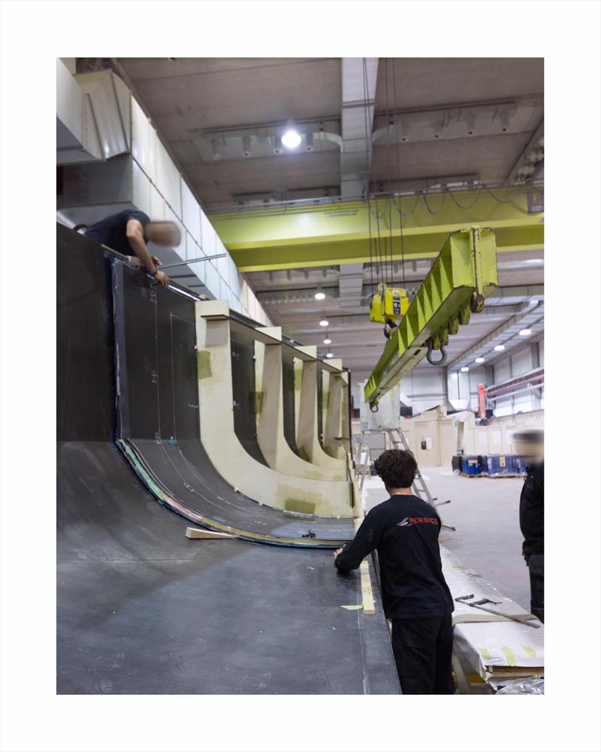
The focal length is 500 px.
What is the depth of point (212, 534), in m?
2.525
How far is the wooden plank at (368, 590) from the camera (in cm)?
193.8
